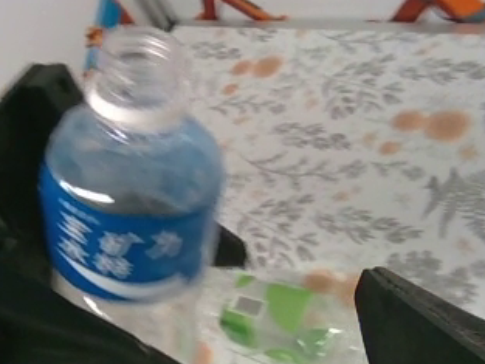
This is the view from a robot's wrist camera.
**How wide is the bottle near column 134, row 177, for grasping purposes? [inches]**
2.3 inches.

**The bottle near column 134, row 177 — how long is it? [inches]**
4.1 inches.

